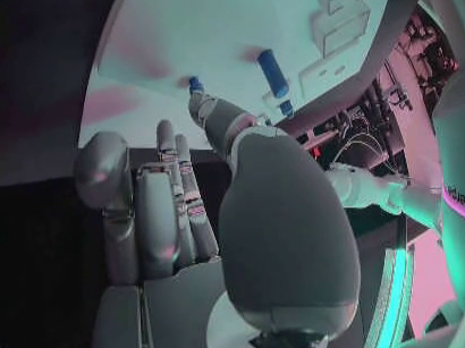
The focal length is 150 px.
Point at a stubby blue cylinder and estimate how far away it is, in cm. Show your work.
Pixel: (276, 78)
Edge pixels: (263, 53), (283, 95)
Span in pixels = √((283 − 263)² + (95 − 53)²) = 47 px
Physical span ≈ 4.0 cm
Distance = focal length × physical span ÷ span in pixels = 150 × 4.0 ÷ 47 = 12.8 cm
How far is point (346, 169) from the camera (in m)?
0.38
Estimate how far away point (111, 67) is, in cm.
8.2
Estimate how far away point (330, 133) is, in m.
1.38
